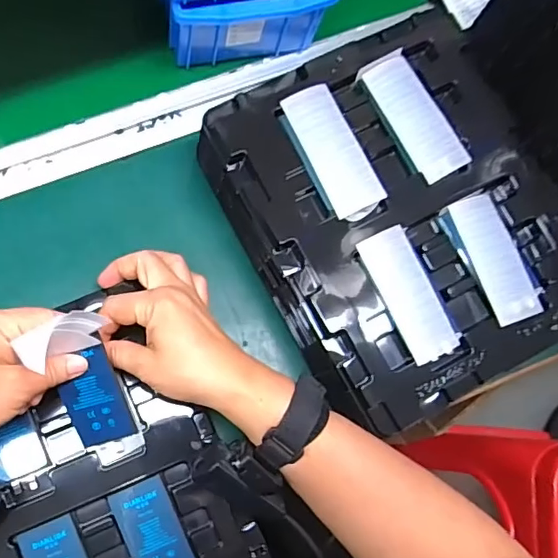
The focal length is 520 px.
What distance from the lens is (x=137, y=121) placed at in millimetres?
471

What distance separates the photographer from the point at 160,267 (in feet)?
1.234

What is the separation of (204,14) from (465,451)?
2.473 feet

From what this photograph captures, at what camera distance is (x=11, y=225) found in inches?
16.34

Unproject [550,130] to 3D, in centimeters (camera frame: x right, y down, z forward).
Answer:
(20.5, -10.6, 49.6)

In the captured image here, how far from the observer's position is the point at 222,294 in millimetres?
436

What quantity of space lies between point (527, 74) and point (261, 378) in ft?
1.119

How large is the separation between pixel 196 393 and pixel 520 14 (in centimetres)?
39.2

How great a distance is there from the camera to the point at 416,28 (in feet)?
1.568

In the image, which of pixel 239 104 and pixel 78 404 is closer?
pixel 78 404

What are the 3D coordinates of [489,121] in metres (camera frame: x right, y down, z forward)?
(0.153, -0.110, 0.473)

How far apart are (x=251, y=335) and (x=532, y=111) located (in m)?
0.293

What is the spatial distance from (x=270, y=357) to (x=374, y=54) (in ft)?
0.799

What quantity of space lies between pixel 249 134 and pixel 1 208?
0.210 metres

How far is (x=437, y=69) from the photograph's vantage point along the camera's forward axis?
480 mm

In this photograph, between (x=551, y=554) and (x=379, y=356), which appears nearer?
(x=379, y=356)

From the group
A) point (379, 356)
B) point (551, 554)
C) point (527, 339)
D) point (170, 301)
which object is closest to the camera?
point (170, 301)

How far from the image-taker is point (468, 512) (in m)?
0.344

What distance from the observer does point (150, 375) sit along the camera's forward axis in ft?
1.118

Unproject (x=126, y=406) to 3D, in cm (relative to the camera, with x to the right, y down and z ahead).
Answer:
(-11.4, 9.5, 36.0)

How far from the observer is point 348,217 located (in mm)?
422

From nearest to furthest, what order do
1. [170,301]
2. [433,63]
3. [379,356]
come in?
[170,301] < [379,356] < [433,63]

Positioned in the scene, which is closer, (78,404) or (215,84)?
(78,404)
